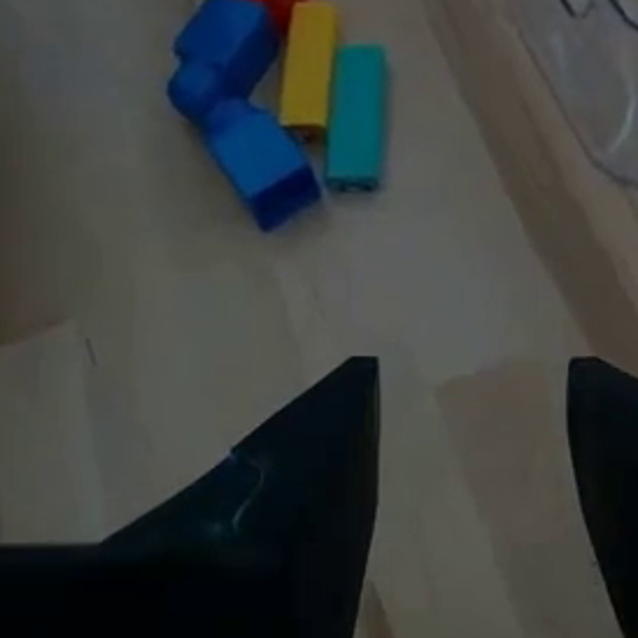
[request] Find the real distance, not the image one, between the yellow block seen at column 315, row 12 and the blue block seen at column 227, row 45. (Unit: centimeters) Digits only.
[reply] 5.1
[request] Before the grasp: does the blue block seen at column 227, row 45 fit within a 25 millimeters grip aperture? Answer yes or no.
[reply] no
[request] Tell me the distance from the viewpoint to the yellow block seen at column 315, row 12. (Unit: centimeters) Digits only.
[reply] 37.9
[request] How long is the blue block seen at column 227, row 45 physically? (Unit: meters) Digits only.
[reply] 0.065
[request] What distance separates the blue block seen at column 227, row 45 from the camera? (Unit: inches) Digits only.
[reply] 13.9
